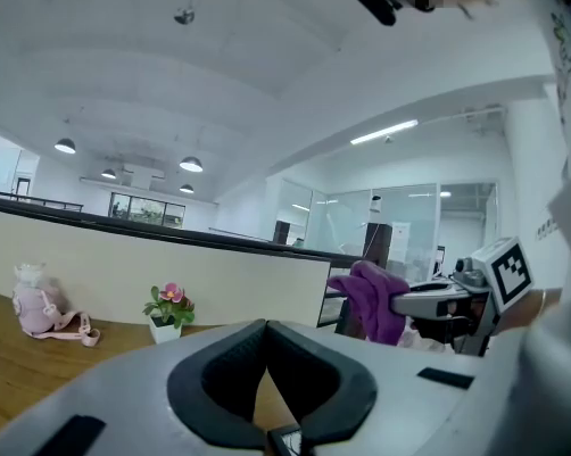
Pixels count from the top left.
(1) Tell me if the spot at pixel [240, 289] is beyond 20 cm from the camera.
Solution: yes
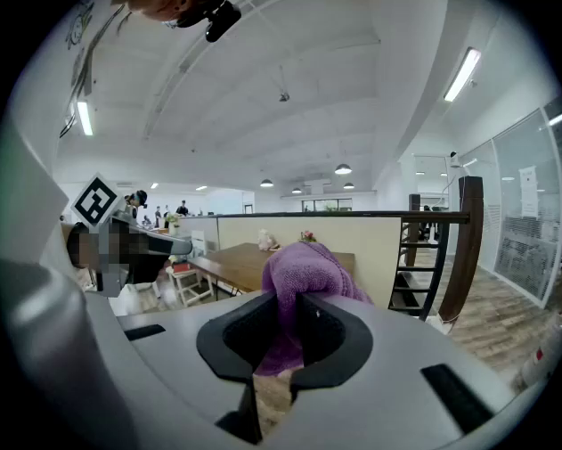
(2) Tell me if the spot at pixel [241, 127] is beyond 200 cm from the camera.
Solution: yes
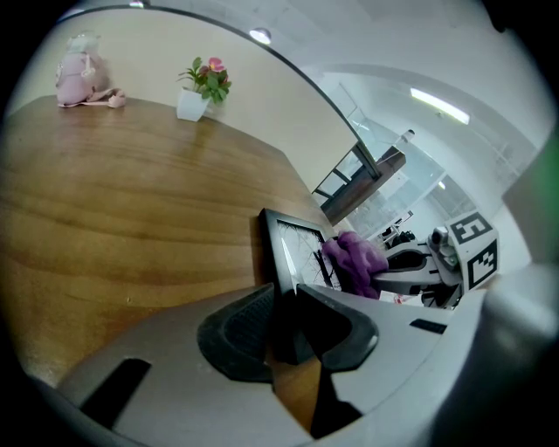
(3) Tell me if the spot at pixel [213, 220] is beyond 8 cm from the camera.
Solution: yes
